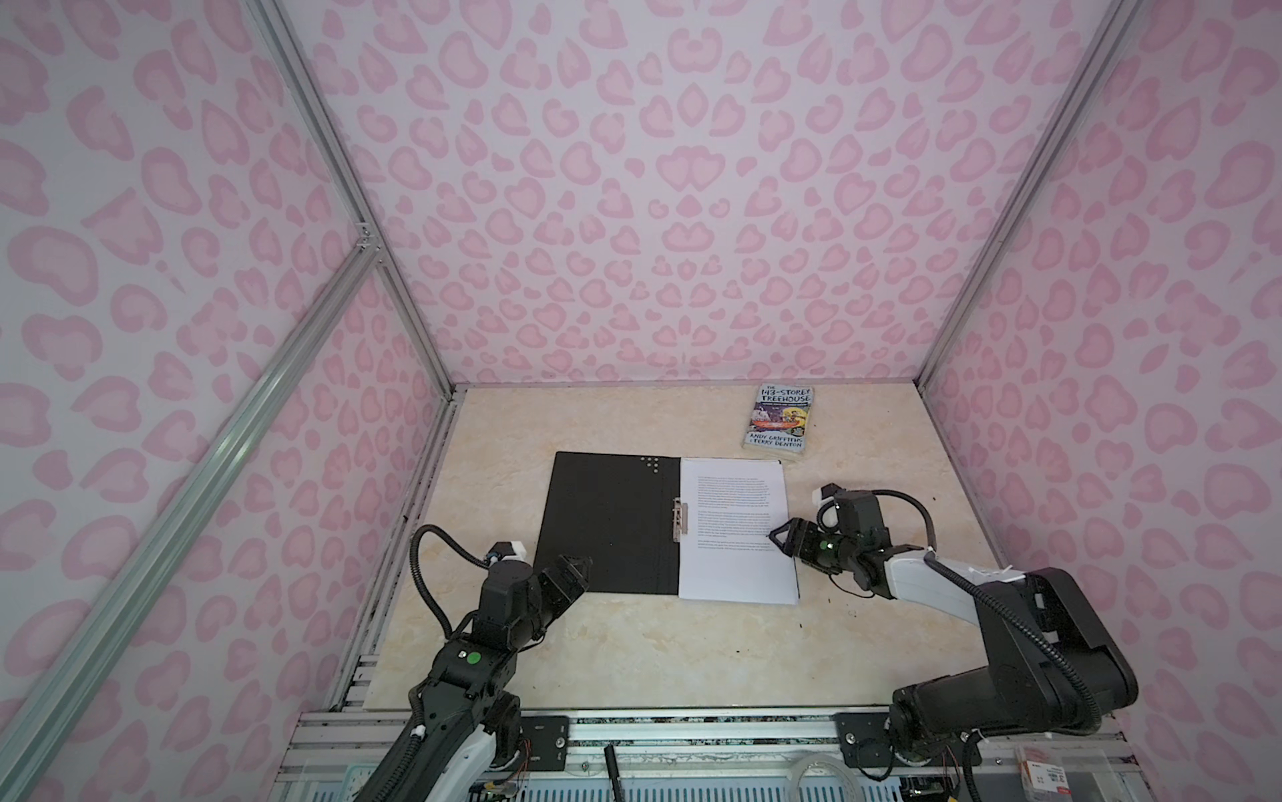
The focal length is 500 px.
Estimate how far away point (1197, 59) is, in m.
0.64
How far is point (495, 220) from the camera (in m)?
0.95
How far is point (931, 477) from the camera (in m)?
1.06
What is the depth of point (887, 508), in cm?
101.2
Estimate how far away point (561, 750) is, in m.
0.74
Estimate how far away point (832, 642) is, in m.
0.85
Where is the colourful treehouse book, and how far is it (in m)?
(778, 425), 1.120 m
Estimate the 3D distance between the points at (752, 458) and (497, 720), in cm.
68.2
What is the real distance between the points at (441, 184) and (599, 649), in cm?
86.5
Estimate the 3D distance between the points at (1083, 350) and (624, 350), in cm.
86.7
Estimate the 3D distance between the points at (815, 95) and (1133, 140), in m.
0.46
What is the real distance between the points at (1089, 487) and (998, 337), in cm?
34.1
